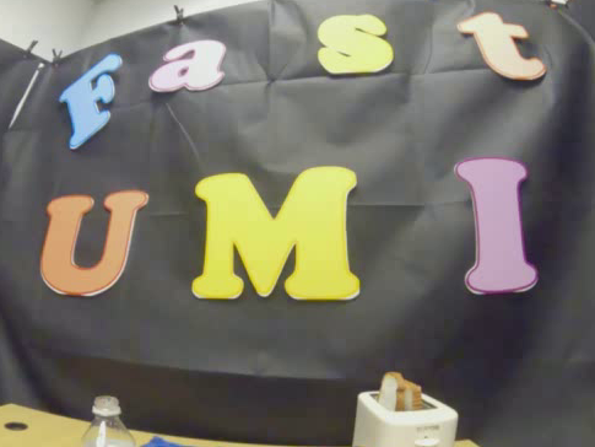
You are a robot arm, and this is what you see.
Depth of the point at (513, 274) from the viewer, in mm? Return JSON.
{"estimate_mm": 643}
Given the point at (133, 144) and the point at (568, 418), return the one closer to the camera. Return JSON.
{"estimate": "point at (568, 418)"}
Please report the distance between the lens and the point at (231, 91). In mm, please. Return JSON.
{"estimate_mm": 970}
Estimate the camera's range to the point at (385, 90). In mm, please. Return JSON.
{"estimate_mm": 885}
